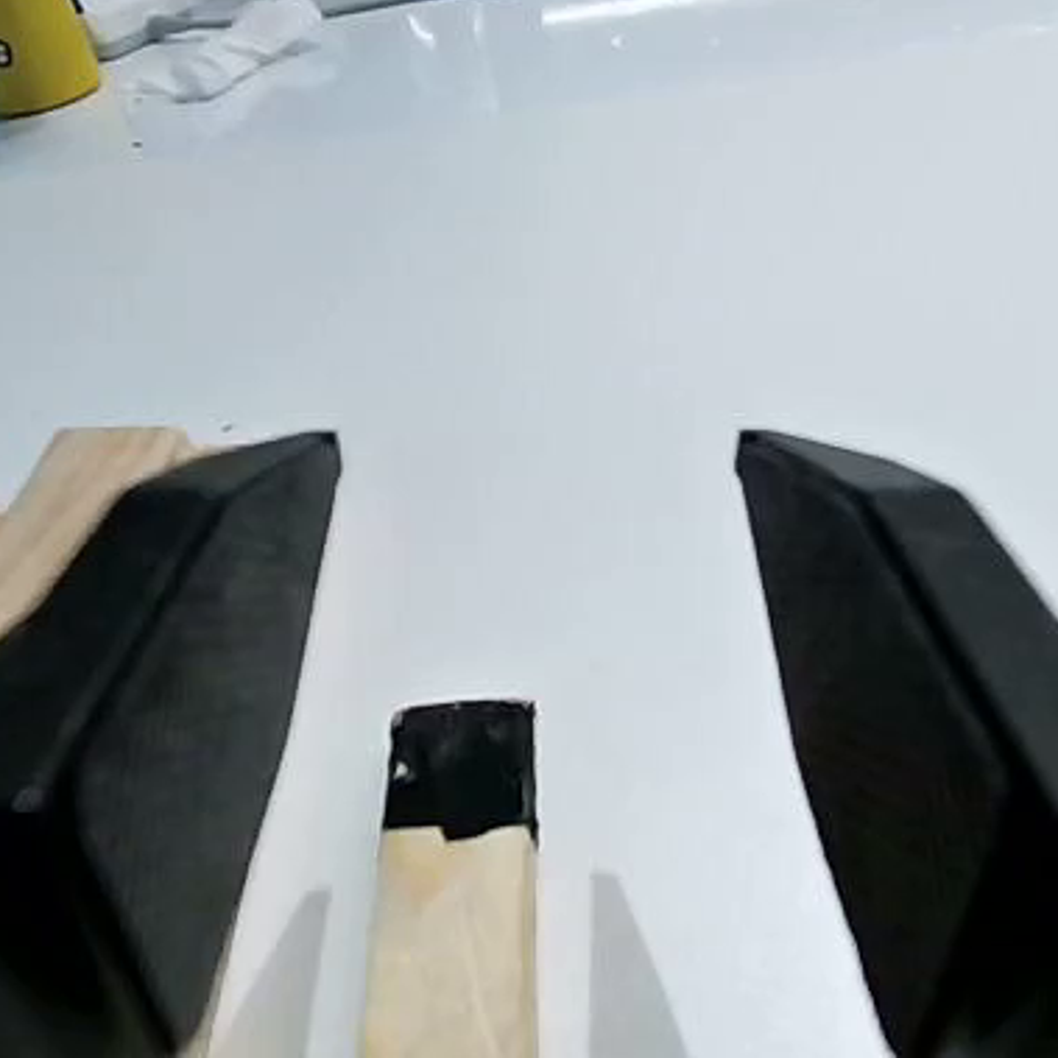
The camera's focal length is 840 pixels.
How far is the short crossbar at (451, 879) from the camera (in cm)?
12.4
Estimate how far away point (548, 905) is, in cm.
13.4
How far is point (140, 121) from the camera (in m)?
0.453
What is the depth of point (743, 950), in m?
0.125
